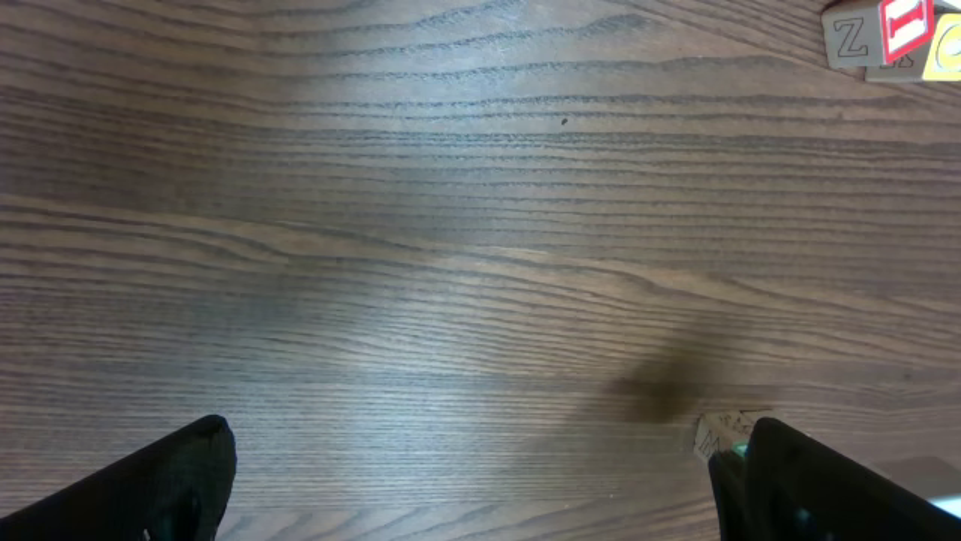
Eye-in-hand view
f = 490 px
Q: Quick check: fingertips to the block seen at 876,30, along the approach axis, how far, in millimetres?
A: 186mm
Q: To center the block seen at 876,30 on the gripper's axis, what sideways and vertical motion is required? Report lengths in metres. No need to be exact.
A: 0.19m right and 0.07m up
